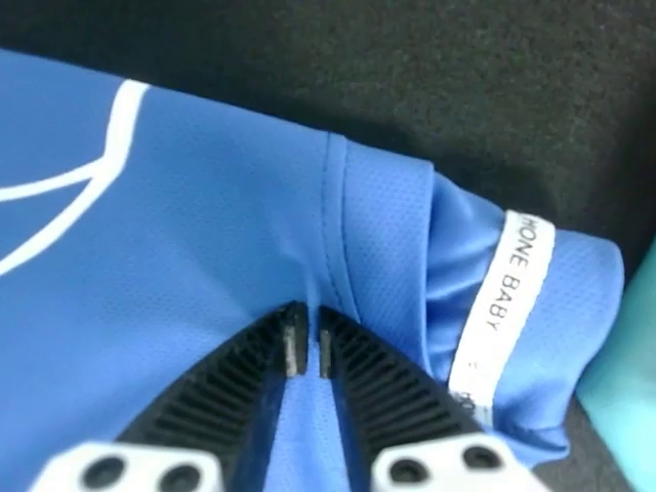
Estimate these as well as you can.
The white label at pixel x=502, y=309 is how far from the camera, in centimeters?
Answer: 12.2 centimeters from the camera.
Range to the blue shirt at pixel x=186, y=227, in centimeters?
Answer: Looks like 13.0 centimeters.
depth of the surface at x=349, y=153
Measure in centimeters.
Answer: The depth is 12.0 centimeters.
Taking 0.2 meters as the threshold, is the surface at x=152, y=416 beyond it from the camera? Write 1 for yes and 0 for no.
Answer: 0
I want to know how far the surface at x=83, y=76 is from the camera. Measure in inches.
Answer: It's about 5.1 inches away.
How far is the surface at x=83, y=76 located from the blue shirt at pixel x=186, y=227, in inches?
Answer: The distance is about 2.0 inches.
